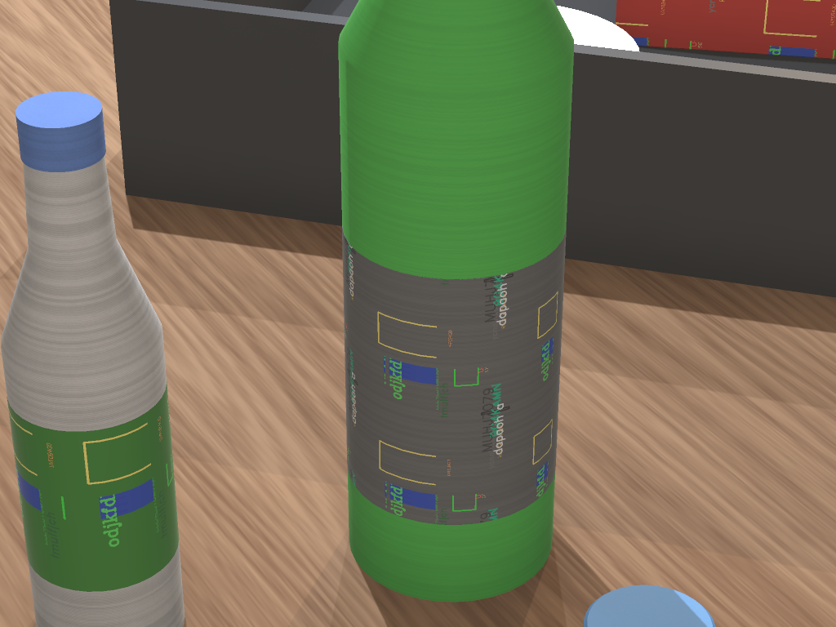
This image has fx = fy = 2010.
Is the bottle near (87, 391) more in the foreground than the surface at (255, 162)? Yes or no? Yes.
Is the surface at (571, 9) more in the foreground than the surface at (569, 369)? Yes or no? No.
Is the surface at (296, 162) more in the foreground than the surface at (707, 41)? Yes or no? Yes.
Is the surface at (676, 86) more in the foreground than the surface at (389, 92)? Yes or no? No.
Please give distance of the surface at (296, 162) from the bottle near (87, 391). Report lengths in cm. No need to be exact. Don't use digits. Thirty-nine centimetres.
Estimate the true distance between the surface at (389, 92) and the surface at (707, 41). Report lengths in cm. No need to be exact. Don't use digits. Sixty-two centimetres.
